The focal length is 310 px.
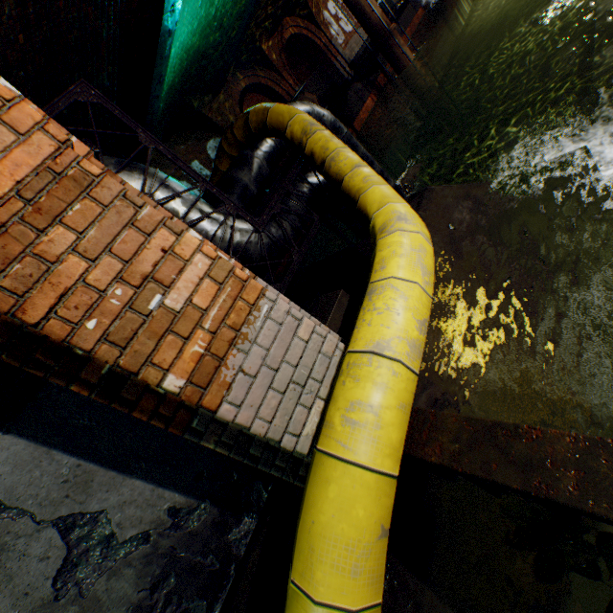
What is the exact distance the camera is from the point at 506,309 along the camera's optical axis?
2.22 meters

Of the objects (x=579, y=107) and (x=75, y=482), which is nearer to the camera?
(x=75, y=482)

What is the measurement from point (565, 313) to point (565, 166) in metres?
1.48

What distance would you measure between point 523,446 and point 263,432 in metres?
1.09

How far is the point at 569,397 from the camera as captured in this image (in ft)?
5.48

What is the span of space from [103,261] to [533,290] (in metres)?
2.58

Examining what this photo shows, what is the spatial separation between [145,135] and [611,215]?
4.16 metres

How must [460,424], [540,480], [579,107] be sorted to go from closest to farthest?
[540,480] < [460,424] < [579,107]

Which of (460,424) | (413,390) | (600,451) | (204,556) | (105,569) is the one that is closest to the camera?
(600,451)

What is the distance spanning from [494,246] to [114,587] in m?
3.45

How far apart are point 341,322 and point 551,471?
1.67 metres

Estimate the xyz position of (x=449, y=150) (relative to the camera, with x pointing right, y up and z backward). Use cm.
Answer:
(706, 767, -1510)

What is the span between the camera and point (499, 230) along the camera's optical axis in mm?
2666

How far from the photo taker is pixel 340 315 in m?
2.59

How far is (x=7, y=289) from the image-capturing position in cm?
107

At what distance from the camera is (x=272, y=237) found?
12.4 ft

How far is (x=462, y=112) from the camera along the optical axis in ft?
54.0

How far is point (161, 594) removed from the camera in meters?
1.76

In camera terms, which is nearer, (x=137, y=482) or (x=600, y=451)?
(x=600, y=451)

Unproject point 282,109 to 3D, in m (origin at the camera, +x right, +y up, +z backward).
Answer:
(-0.32, 2.58, -4.02)

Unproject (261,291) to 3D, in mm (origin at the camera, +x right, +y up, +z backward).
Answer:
(-237, 77, -1600)

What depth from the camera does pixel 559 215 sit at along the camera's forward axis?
234 cm
